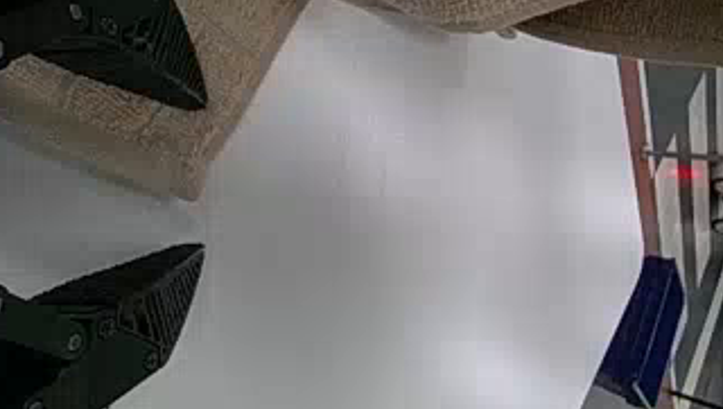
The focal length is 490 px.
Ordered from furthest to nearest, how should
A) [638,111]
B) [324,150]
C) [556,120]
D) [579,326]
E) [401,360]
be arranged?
[638,111]
[579,326]
[556,120]
[401,360]
[324,150]

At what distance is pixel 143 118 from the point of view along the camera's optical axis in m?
0.175

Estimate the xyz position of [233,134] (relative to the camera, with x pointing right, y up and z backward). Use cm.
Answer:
(-5.4, 3.0, -20.9)

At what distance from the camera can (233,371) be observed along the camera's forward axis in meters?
0.229

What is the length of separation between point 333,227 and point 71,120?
132 mm

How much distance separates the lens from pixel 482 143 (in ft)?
1.127

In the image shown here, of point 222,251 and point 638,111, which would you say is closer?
point 222,251

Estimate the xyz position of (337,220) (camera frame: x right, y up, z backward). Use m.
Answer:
(-0.012, -0.008, -0.259)

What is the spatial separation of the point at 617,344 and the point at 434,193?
1.919 m

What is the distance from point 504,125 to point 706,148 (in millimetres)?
5236

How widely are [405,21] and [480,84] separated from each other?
0.280 ft

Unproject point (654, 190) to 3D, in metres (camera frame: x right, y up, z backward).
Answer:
(2.133, 0.099, -3.478)

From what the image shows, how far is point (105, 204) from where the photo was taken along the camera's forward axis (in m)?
0.179

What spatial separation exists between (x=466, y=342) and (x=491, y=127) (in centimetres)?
16.0

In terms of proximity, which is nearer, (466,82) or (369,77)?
(369,77)

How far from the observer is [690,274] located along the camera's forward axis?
475.0cm

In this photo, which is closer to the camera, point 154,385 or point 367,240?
point 154,385

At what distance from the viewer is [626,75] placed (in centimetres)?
278.8

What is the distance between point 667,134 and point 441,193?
3946mm

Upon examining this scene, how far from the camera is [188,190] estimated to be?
0.193 metres

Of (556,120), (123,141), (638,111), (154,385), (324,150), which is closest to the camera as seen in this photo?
(123,141)

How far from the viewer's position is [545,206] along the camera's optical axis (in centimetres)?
42.9

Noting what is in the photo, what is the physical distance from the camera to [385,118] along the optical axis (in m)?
0.272
